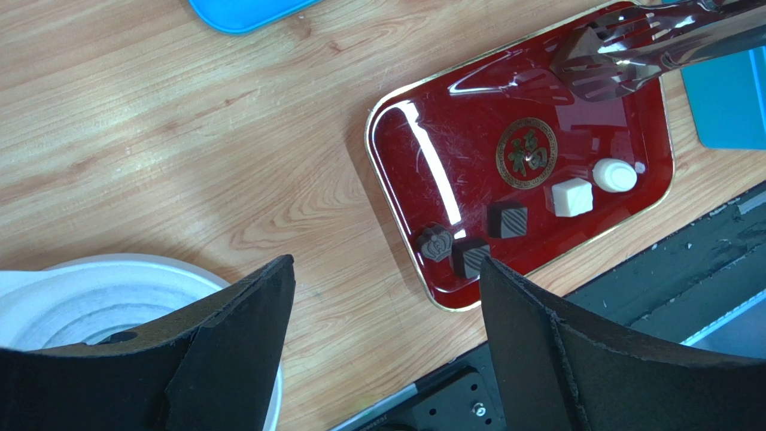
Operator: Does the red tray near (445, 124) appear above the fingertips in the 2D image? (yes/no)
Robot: yes
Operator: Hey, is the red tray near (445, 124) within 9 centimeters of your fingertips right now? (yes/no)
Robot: no
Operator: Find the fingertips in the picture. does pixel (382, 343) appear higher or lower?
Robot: lower
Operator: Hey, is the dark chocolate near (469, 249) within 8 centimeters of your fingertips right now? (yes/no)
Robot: no
